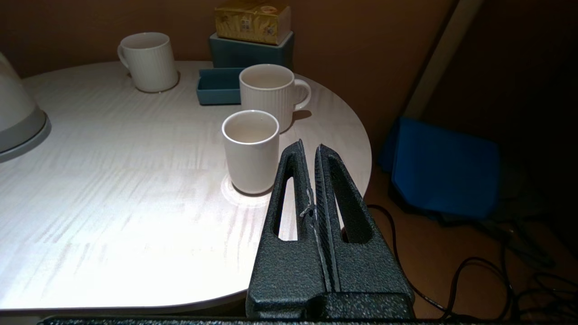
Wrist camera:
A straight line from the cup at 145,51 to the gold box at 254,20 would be 217 millimetres long.
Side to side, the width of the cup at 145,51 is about 95 millimetres.
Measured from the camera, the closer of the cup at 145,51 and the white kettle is the white kettle.
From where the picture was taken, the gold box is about 562 millimetres away.
